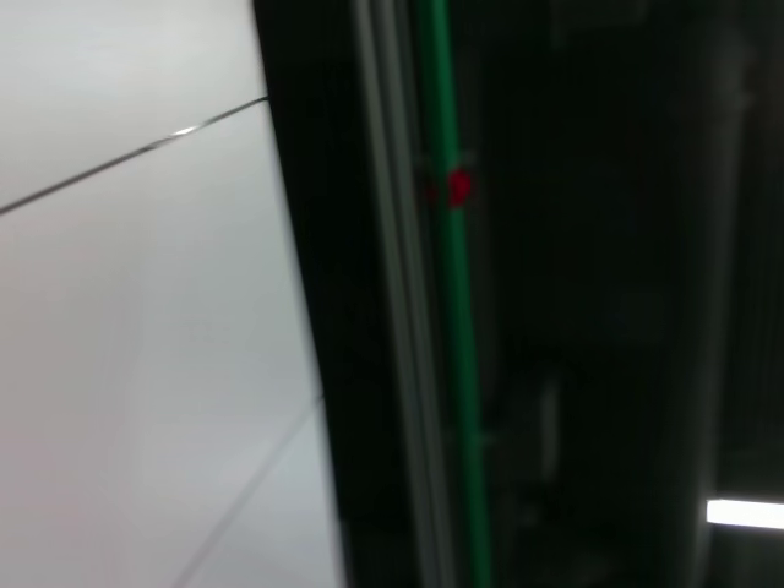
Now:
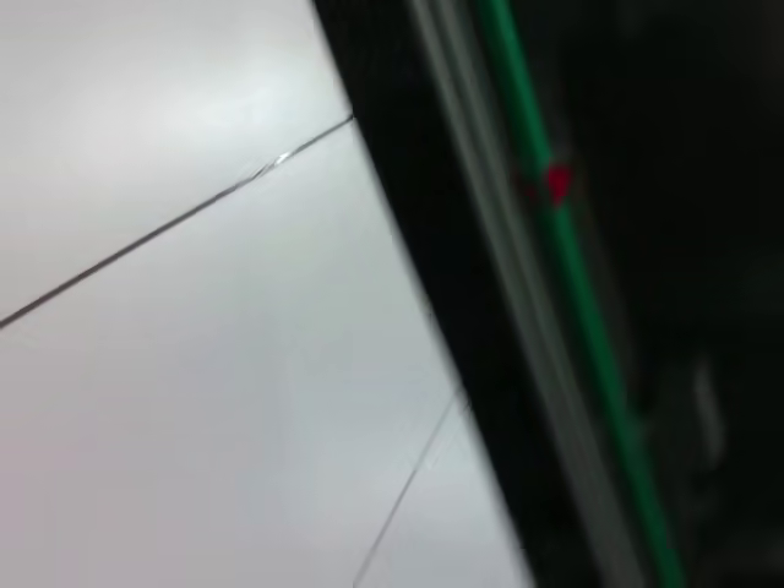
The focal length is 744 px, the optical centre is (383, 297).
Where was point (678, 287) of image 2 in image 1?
[548, 308]
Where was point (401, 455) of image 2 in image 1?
[254, 450]
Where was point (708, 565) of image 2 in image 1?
[525, 568]
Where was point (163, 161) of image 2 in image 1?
[52, 115]
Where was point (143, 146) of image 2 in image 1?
[32, 96]
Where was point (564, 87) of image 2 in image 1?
[481, 97]
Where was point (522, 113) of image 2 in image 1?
[437, 114]
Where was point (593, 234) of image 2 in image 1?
[481, 244]
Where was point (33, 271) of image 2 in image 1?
out of view
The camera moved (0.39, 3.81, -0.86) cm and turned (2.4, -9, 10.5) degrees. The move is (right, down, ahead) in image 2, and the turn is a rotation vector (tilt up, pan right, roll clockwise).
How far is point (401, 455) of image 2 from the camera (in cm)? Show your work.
In image 1: (254, 450)
Lens distortion: small
Without the rotation = (254, 450) rotated by (-2.4, 9, -10.5) degrees = (404, 491)
Shift in y = 491 - 455 = 36 px
Pixels from centre = 491 - 297 = 194 px
Depth = (focal length × move down - pixels from centre × move ahead) / shift = (744 × 3.81 - 194 × (-0.86)) / 36 = (2834.64 - (-166.84)) / 36 = 3001.48 / 36 = 83.4 cm
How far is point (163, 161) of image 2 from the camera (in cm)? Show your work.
In image 1: (52, 115)
Lens distortion: small
Without the rotation = (52, 115) rotated by (-2.4, 9, -10.5) degrees = (163, 206)
Shift in y = 206 - 161 = 45 px
Pixels from centre = 206 - 297 = -91 px
Depth = (focal length × move down - pixels from centre × move ahead) / shift = (744 × 3.81 - (-91) × (-0.86)) / 45 = (2834.64 - 78.26) / 45 = 2756.38 / 45 = 61.3 cm
